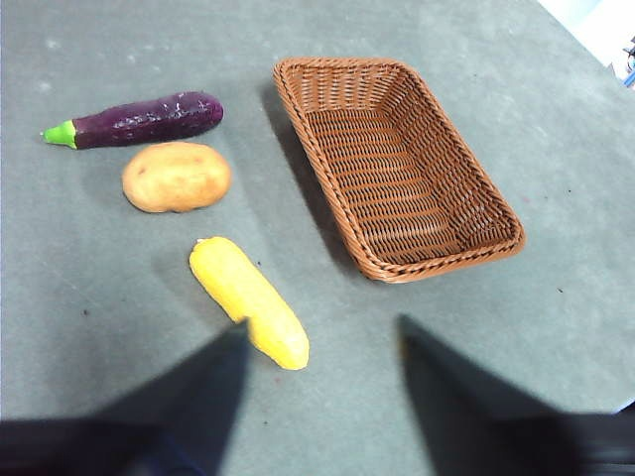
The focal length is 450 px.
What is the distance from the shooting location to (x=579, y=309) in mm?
513

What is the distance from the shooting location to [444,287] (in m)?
0.473

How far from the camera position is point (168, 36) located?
0.565m

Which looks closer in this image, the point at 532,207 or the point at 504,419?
the point at 504,419

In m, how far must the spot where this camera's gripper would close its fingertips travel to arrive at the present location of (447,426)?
0.048

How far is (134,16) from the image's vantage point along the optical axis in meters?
0.568

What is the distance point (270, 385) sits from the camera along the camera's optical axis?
362 millimetres

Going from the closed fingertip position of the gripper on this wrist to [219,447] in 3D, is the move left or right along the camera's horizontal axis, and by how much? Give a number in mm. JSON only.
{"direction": "left", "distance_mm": 24}

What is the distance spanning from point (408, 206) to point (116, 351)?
1.072ft

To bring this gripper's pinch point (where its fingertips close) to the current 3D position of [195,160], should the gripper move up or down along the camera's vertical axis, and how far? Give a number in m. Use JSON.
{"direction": "up", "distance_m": 0.097}

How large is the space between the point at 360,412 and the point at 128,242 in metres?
0.246

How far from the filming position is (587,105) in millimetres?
795

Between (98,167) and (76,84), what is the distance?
0.381ft

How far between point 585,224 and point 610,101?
0.370 m

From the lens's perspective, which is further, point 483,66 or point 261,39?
point 483,66

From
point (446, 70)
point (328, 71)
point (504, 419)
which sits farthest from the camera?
point (446, 70)

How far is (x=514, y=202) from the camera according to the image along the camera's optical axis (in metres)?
0.584

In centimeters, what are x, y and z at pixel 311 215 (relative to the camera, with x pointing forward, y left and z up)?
(47.3, 1.5, 2.4)

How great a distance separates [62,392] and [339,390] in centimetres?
20.6

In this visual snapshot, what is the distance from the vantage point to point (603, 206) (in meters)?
0.637

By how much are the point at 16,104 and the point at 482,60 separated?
0.679 meters

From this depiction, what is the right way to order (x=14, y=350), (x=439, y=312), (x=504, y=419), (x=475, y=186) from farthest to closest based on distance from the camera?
1. (x=475, y=186)
2. (x=439, y=312)
3. (x=14, y=350)
4. (x=504, y=419)

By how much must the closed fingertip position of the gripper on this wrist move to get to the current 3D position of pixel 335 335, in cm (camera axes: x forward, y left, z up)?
(27.0, -1.0, -6.0)

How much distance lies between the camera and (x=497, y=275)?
50.5cm

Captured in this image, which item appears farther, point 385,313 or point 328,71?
point 328,71

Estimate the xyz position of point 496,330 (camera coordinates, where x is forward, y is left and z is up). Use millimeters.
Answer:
(461, -175, -94)

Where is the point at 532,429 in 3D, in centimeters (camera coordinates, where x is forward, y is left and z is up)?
(6.4, -2.9, -2.7)
